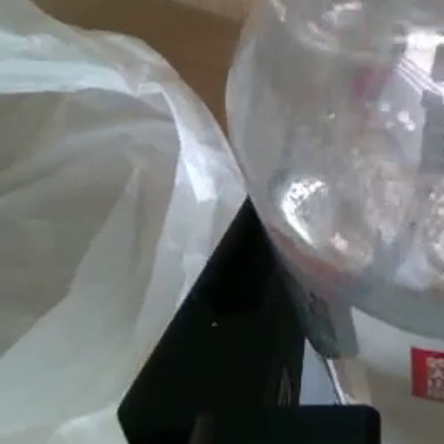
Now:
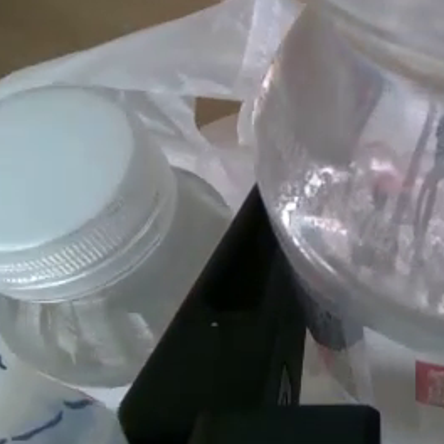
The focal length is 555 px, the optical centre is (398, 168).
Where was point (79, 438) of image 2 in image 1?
out of view
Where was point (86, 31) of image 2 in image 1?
out of view
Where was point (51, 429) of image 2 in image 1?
out of view
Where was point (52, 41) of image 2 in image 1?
out of view
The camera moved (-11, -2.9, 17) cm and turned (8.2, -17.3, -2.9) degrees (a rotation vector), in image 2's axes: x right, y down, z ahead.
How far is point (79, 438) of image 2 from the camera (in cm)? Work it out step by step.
Same point in image 1: out of view, so can't triangulate
Estimated depth ≈ 21.3 cm
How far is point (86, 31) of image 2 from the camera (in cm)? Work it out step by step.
Same point in image 1: out of view, so can't triangulate
Estimated depth ≈ 37.9 cm
